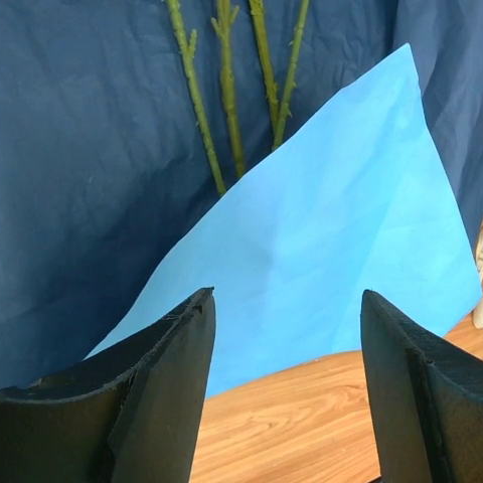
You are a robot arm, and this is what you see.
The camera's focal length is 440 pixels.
**How far off is the blue paper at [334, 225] from the hand's fingertips?**
Approximately 112 millimeters.

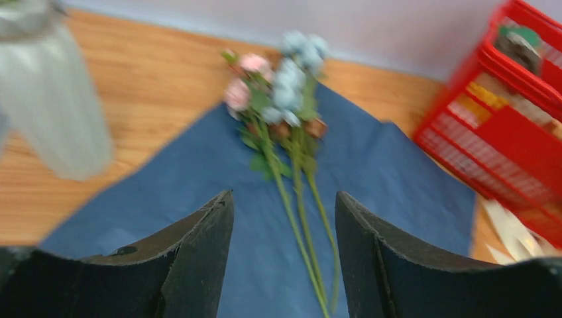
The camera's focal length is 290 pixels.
**How far off is the vase at [50, 99] from the hand's fingertips?**
Approximately 255 millimeters.

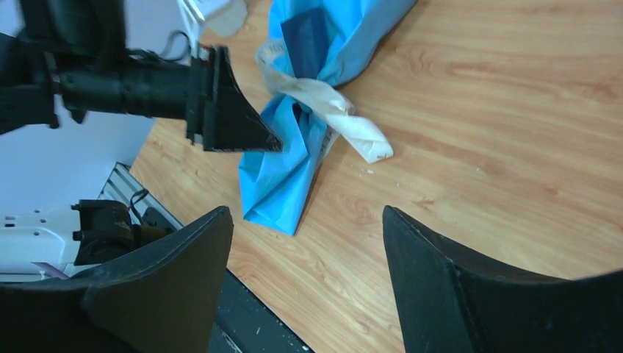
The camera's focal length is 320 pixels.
**How far off is the cream woven ribbon from the hand's fingertips?**
Approximately 260 millimeters.

